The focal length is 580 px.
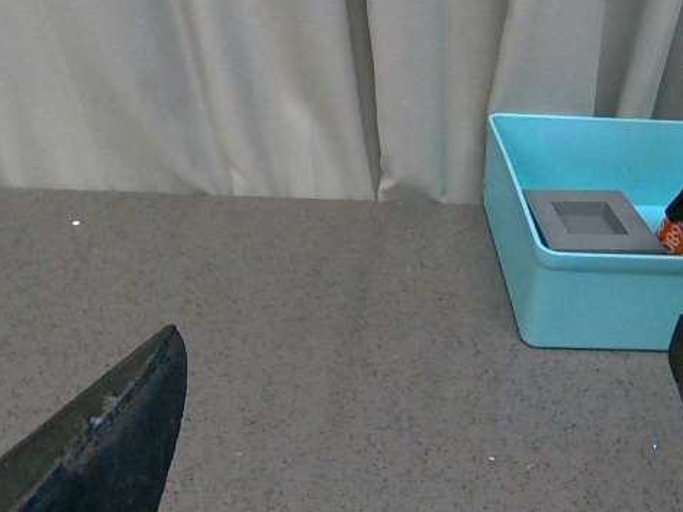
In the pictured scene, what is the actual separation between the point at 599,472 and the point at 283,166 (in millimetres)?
429

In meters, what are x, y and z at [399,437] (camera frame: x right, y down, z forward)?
(0.039, 0.122, 0.395)

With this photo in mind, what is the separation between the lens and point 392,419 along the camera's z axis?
406mm

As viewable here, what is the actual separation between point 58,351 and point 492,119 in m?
0.44

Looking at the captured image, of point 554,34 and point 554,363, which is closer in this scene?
point 554,363

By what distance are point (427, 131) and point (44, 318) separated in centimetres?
39.2

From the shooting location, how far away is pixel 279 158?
637mm

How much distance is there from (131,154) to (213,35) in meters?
0.17

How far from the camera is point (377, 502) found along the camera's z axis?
0.36m

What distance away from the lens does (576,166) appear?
2.005ft

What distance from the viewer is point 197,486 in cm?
36.7

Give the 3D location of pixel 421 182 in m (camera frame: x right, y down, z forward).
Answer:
(0.087, -0.080, 0.624)

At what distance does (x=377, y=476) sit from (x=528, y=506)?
94mm

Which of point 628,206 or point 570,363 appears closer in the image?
point 570,363

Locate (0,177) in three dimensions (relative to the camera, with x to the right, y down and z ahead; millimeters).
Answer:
(-390, -90, 672)

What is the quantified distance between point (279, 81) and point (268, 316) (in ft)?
0.81

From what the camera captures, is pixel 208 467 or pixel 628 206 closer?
pixel 208 467

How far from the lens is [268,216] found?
2.053 feet

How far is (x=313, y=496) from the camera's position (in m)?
0.36

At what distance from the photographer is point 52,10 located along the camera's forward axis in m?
0.54

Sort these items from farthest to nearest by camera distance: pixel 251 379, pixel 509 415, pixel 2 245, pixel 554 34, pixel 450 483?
pixel 2 245
pixel 554 34
pixel 251 379
pixel 509 415
pixel 450 483

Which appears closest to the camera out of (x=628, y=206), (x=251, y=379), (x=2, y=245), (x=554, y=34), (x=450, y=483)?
(x=450, y=483)

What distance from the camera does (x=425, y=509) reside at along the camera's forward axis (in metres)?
0.35
